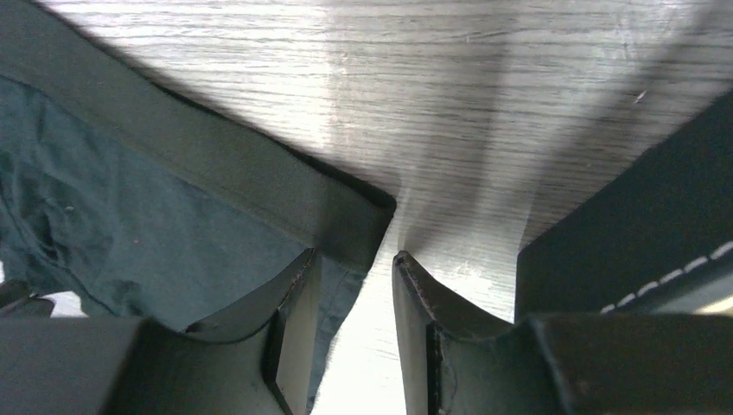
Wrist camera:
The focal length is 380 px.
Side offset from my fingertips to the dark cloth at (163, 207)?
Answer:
9.2 centimetres to the left, approximately.
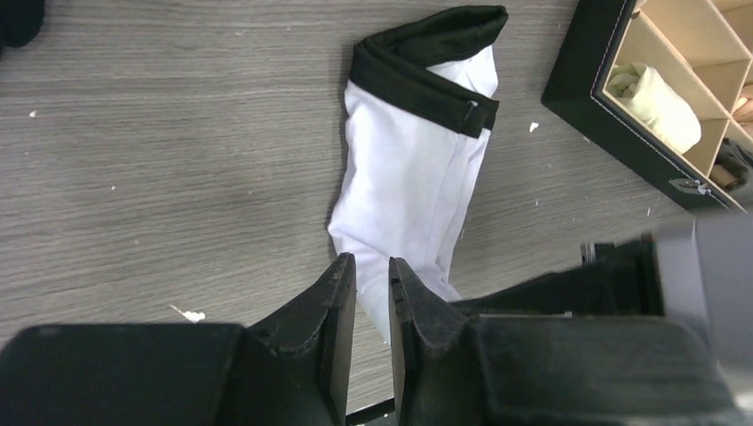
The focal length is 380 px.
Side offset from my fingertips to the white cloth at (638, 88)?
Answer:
19.6 centimetres to the right, approximately.
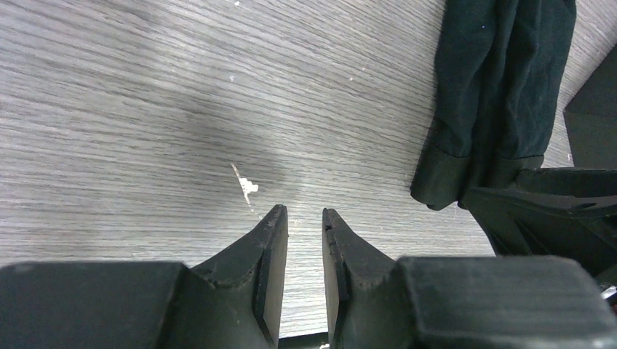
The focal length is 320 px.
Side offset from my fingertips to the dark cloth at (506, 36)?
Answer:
11.6 centimetres to the right, approximately.
